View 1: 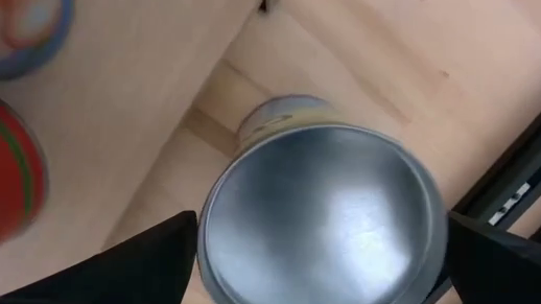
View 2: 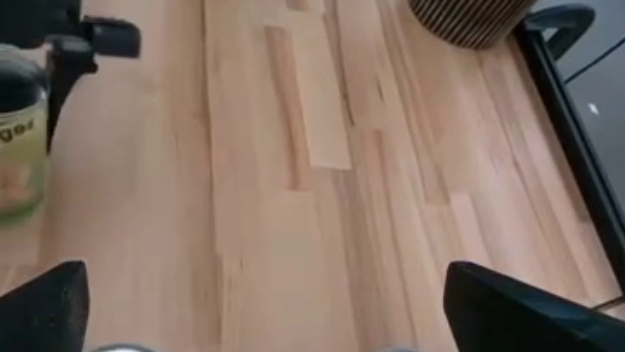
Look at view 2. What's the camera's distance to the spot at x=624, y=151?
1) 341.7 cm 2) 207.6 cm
2
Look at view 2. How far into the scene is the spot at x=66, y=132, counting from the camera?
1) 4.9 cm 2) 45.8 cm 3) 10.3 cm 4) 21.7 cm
2
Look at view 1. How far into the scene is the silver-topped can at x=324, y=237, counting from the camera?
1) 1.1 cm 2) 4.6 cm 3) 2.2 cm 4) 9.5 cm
4
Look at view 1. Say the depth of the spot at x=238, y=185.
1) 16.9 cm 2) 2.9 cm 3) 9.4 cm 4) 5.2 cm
3
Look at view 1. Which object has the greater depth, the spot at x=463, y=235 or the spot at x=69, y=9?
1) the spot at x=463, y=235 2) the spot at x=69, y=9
2
